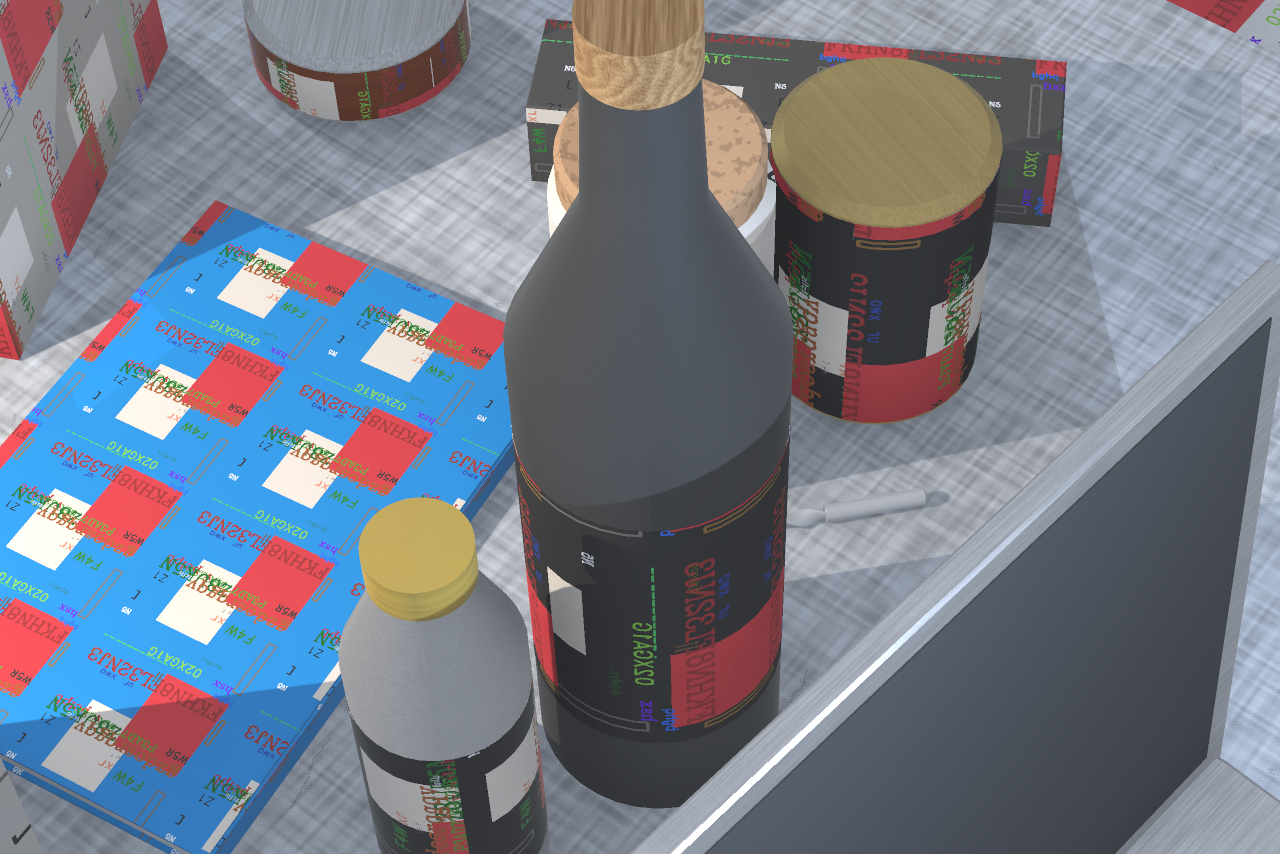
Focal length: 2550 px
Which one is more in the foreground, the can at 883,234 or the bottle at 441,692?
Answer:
the bottle
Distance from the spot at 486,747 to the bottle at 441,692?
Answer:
29 mm
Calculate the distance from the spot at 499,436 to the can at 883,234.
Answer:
156 mm
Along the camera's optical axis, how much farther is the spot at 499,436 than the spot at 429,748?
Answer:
180 mm
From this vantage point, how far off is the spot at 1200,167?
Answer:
950 mm
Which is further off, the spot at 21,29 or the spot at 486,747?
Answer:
the spot at 21,29
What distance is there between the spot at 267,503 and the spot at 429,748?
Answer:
189 mm
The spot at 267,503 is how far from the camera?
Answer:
852 mm
